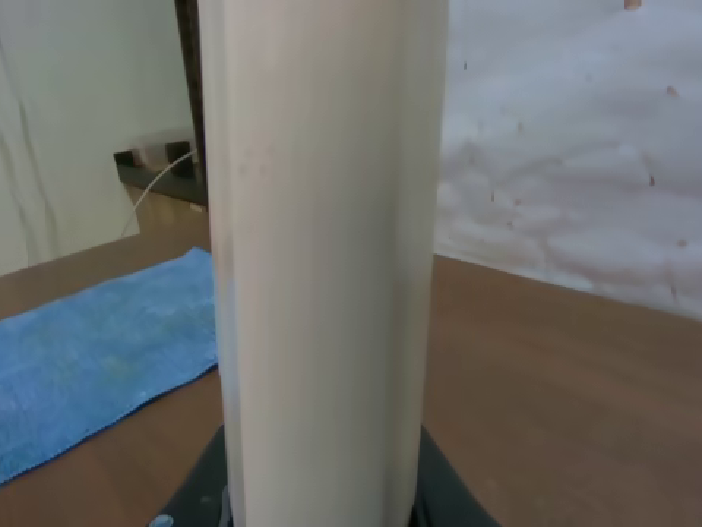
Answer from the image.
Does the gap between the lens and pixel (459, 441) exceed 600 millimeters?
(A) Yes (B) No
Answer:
(B) No
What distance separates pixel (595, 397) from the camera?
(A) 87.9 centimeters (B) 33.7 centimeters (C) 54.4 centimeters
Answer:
(B) 33.7 centimeters
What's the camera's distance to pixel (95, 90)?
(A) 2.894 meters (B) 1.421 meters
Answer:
(B) 1.421 meters
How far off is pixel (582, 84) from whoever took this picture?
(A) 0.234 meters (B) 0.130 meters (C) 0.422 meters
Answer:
(C) 0.422 meters
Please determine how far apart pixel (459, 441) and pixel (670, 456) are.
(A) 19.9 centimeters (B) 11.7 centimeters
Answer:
(B) 11.7 centimeters
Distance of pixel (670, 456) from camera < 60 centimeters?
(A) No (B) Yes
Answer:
(B) Yes
